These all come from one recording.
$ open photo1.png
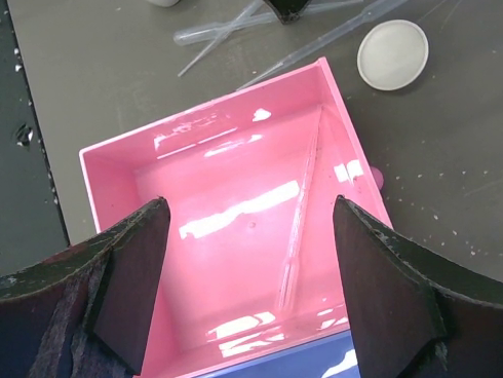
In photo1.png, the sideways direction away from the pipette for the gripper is left.
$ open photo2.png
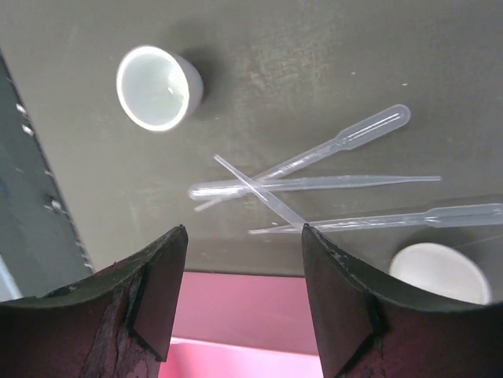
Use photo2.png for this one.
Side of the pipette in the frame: right.
